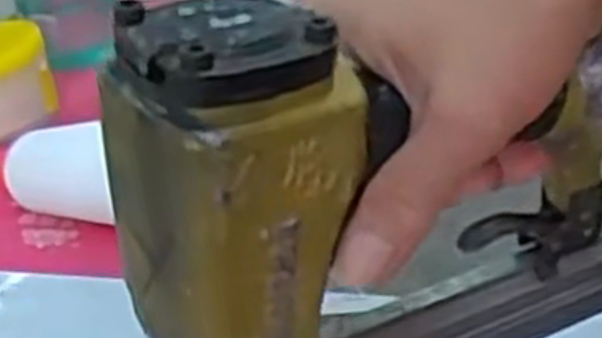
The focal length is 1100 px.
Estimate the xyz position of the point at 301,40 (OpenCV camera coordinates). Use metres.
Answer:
(0.000, -0.033, 0.284)

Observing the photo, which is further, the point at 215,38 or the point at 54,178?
the point at 54,178

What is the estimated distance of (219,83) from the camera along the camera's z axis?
0.269 m

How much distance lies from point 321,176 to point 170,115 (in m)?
0.046

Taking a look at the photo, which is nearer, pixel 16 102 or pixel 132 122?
pixel 132 122

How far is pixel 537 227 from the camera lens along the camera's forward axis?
1.336ft

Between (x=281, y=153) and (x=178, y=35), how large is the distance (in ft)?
0.129

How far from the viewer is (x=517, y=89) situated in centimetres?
30.4

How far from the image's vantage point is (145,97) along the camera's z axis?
0.913ft

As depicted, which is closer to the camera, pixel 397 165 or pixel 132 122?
pixel 132 122

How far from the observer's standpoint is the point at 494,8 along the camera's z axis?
0.310 metres

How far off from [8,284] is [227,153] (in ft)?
1.173

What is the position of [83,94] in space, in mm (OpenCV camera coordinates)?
(-159, -54, 807)

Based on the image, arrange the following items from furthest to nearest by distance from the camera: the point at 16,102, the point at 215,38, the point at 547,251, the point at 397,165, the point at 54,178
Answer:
the point at 16,102
the point at 54,178
the point at 547,251
the point at 397,165
the point at 215,38

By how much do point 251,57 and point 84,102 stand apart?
54.1cm

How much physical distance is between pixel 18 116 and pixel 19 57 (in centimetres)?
4.2

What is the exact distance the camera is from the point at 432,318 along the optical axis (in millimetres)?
387

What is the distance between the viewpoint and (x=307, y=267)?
11.96 inches

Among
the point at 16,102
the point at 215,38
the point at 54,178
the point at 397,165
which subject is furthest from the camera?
the point at 16,102

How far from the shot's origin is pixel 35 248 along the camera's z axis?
674mm

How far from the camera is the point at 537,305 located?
1.355 feet

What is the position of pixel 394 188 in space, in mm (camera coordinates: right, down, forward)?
(27, 5, 314)
